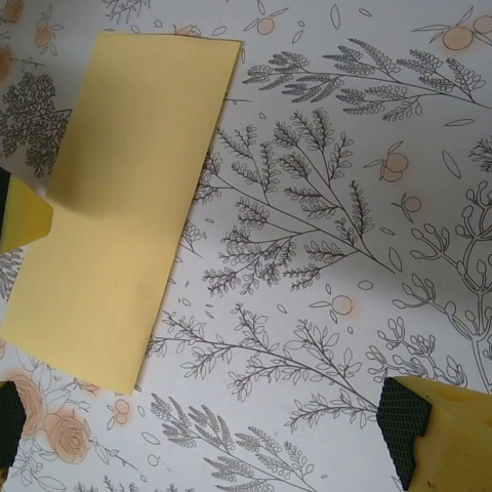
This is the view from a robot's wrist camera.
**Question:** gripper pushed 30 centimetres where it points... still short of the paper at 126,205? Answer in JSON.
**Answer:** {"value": false}

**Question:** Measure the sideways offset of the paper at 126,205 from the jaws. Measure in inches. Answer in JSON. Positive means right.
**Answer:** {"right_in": -1.6}

